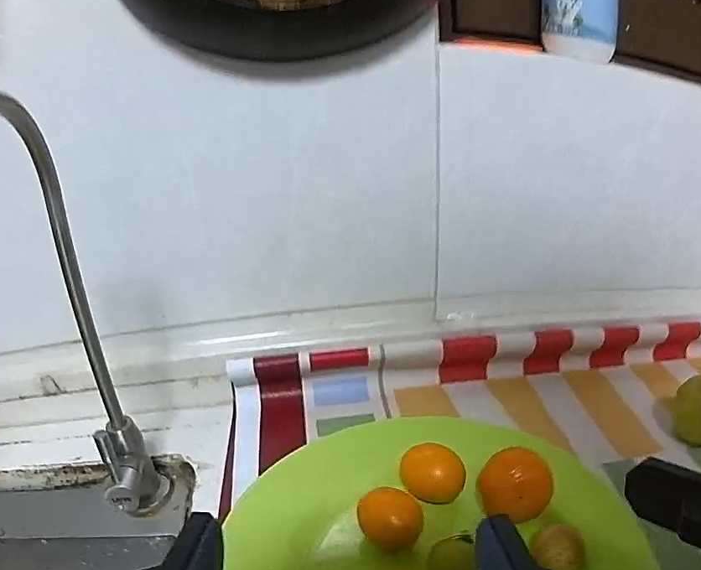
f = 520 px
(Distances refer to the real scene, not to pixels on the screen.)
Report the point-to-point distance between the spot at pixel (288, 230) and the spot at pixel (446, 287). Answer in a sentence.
They're about 4.9 inches apart.
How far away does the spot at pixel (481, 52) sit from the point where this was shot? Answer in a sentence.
It's about 12.4 inches away.
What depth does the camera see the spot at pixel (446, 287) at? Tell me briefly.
Around 15.0 inches.
